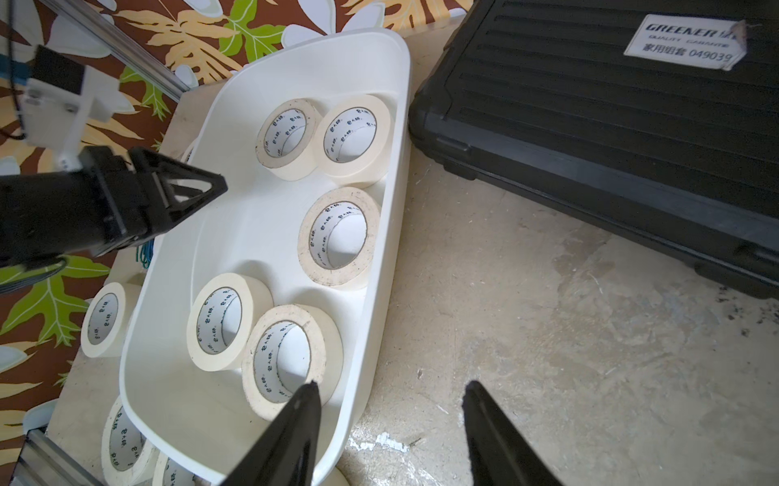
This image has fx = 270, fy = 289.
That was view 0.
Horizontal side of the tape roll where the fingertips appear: right
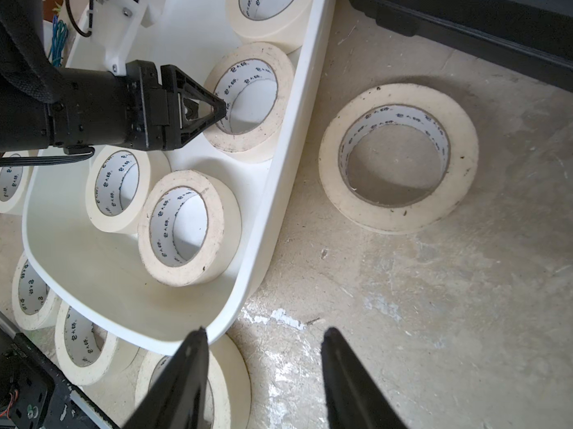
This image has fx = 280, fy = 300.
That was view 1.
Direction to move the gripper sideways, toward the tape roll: right.
